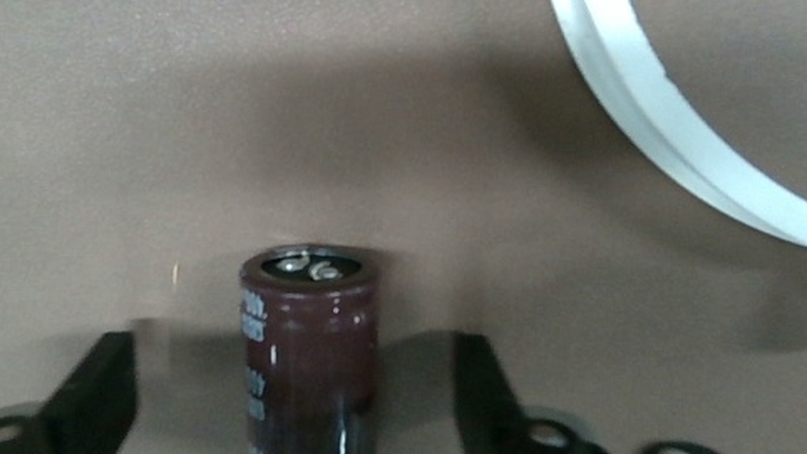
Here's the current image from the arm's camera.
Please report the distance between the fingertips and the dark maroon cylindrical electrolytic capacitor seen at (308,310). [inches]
1.8 in.
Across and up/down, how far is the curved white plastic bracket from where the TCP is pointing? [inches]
Right by 2.5 in and up by 3.1 in.
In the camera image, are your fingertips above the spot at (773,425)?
Yes.
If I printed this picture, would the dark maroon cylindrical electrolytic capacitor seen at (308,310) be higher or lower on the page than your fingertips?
Higher.
